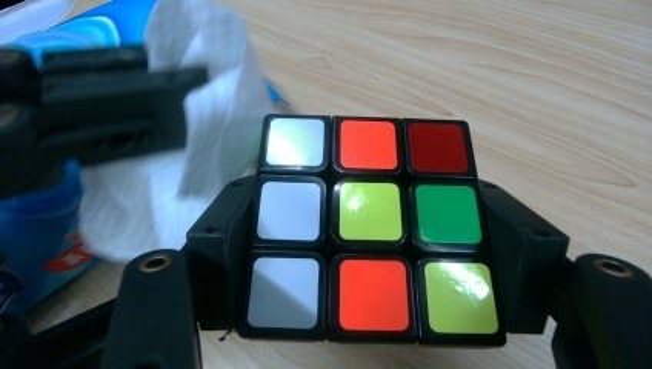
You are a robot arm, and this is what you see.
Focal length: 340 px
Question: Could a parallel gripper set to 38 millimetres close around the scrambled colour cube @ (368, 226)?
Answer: No.

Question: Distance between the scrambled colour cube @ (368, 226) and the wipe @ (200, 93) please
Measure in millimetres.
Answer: Approximately 60 millimetres.

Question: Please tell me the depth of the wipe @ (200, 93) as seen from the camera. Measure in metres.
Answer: Approximately 0.09 metres.

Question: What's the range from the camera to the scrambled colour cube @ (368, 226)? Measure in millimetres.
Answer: Approximately 70 millimetres.

